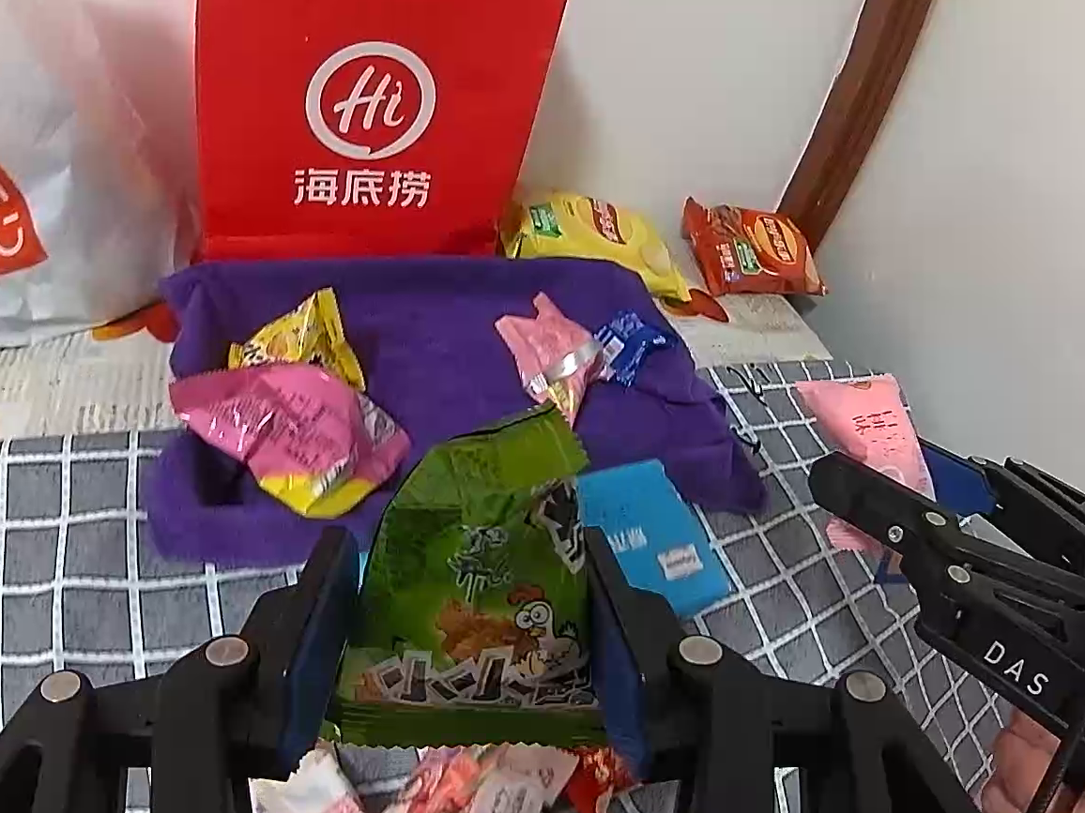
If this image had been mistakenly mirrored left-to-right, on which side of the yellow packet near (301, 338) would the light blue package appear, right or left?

left

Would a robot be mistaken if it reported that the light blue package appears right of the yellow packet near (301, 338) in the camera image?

no

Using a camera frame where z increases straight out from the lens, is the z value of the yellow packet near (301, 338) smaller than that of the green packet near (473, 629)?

no

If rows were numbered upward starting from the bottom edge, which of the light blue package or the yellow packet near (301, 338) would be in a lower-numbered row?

the light blue package

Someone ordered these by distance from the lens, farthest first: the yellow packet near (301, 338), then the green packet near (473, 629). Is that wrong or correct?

correct

